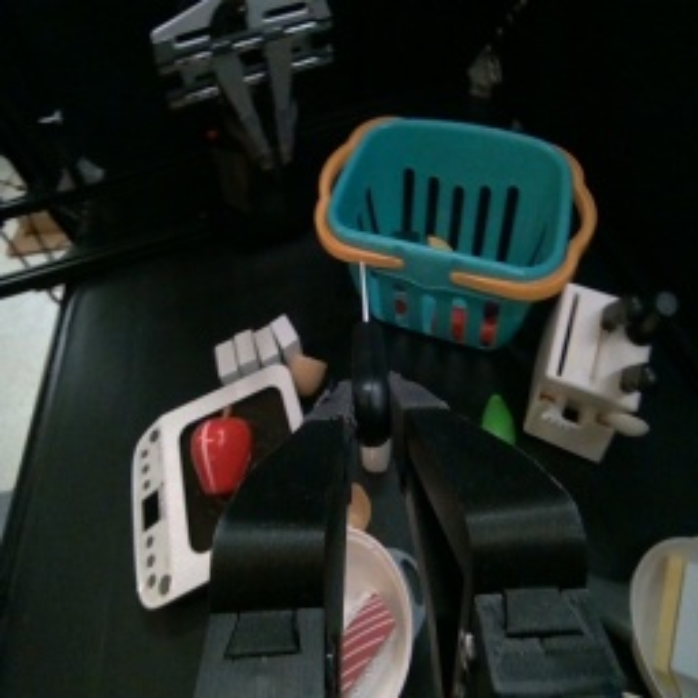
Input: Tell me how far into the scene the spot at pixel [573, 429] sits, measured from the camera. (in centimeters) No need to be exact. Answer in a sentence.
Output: The depth is 40 cm.
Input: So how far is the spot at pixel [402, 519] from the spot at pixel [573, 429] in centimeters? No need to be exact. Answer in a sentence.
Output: My estimate is 17 cm.
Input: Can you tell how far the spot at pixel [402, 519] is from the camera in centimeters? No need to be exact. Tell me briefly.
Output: Around 41 cm.
